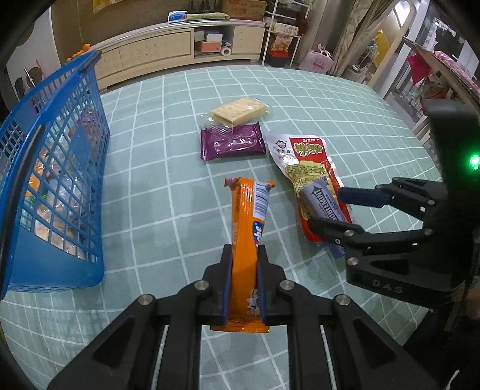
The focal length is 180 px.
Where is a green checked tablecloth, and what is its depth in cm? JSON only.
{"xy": [168, 192], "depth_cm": 17.6}
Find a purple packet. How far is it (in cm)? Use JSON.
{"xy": [232, 142], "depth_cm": 20.2}
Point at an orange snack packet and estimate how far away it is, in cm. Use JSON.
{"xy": [249, 222], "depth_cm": 10.7}
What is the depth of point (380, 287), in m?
0.073
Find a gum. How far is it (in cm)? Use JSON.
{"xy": [321, 201], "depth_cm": 16.3}
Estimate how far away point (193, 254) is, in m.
0.152
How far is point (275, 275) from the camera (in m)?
0.086
